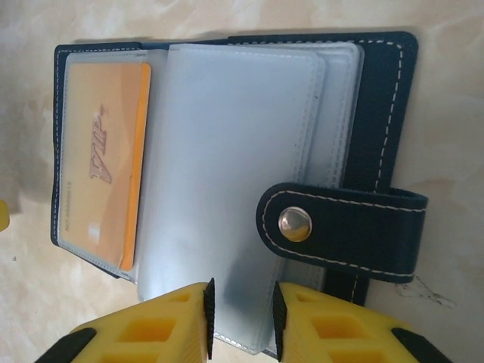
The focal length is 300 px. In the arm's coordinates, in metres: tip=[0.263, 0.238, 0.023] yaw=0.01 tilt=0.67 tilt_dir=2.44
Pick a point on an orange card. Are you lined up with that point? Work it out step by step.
Orange card: pixel (101, 163)
Going straight down, the gripper lands at: (250, 293)
Error right in the image ≈ -0.073 m
Error up in the image ≈ 0.044 m
Image right, in the arm's axes = (cos(yaw), sin(yaw)) = (cos(0.01), sin(0.01)) = (1.000, 0.010)
Image up, in the arm's axes = (-sin(yaw), cos(yaw)) = (-0.010, 1.000)
Move = error right × image right + error up × image up = -0.073 × (1.000, 0.010) + 0.044 × (-0.010, 1.000) = (-0.073, 0.043) m
Goal = tip + move = (0.263, 0.238) + (-0.073, 0.043) = (0.190, 0.281) m
Length of the move = √((-0.073)² + 0.043²) = 0.085 m
Lined up (within 0.02 m)? 0.085 ≥ 0.02, so no
